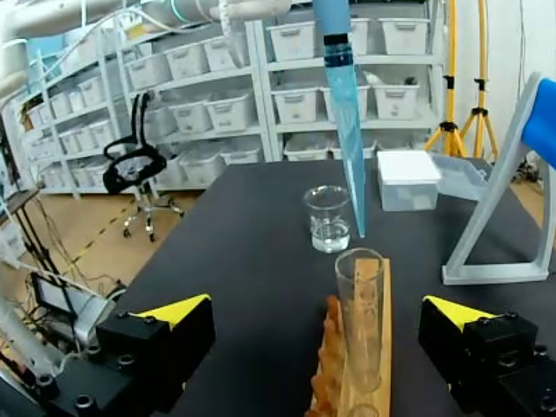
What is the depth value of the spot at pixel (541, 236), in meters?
0.26
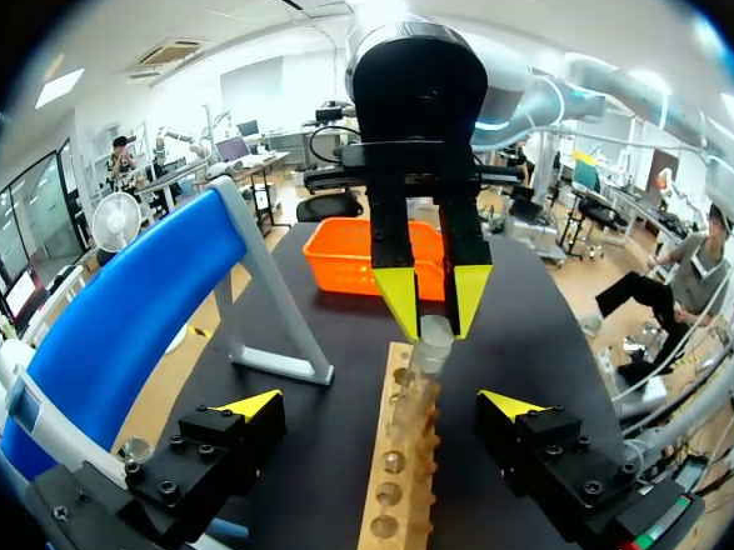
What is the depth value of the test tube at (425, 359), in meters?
0.13
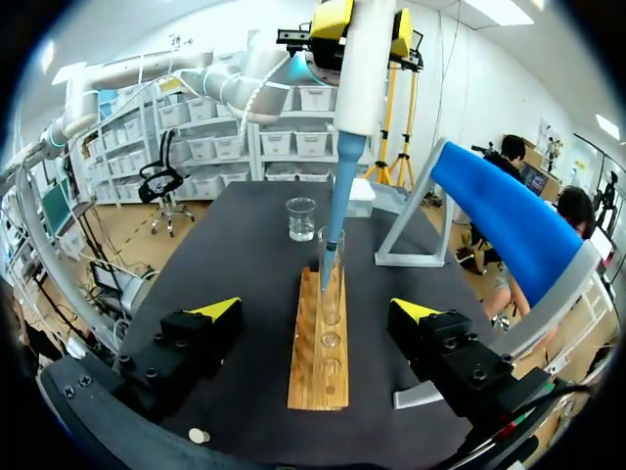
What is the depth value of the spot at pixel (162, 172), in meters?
1.37
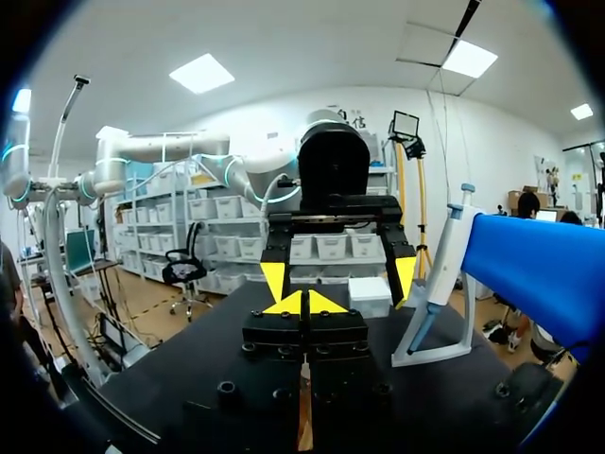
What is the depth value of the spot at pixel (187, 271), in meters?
1.63
